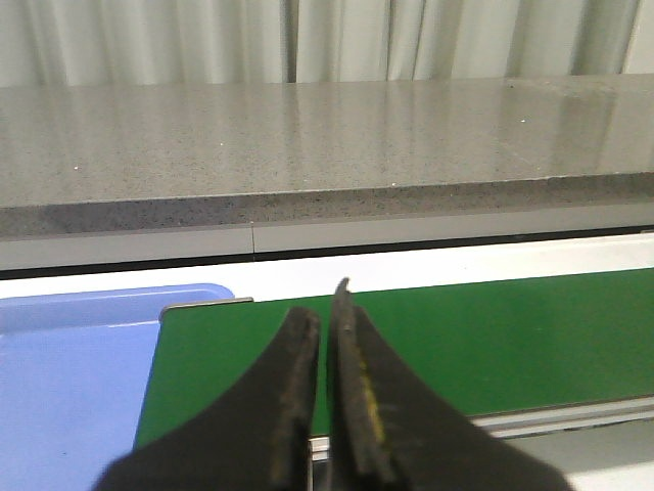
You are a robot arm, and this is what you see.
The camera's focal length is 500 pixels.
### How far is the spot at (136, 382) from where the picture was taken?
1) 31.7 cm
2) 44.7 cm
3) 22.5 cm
2)

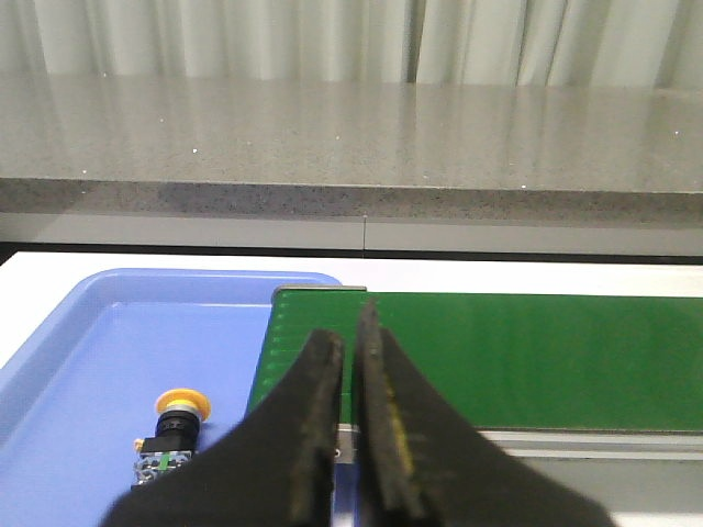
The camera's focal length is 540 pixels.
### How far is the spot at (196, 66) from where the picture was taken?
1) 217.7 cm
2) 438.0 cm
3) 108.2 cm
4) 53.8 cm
3)

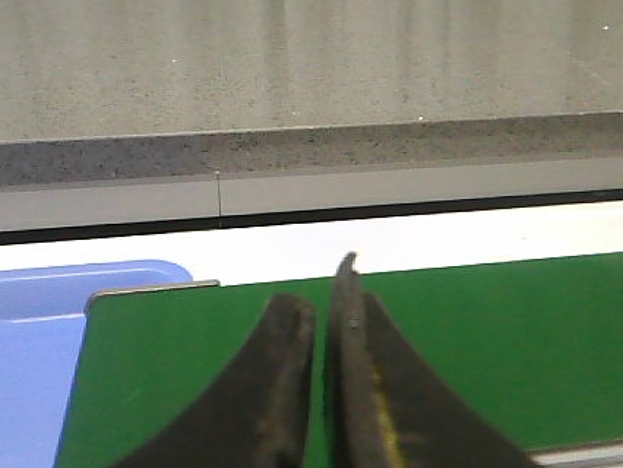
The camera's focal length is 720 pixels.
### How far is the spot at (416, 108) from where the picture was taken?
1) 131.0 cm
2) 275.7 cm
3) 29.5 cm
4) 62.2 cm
4)

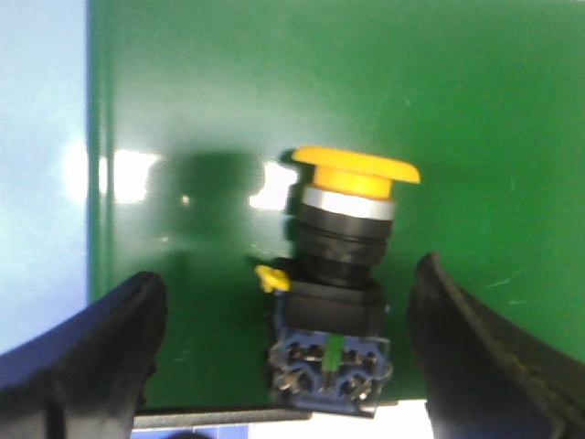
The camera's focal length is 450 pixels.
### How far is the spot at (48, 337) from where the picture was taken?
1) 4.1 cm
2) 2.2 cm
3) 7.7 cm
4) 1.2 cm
3)

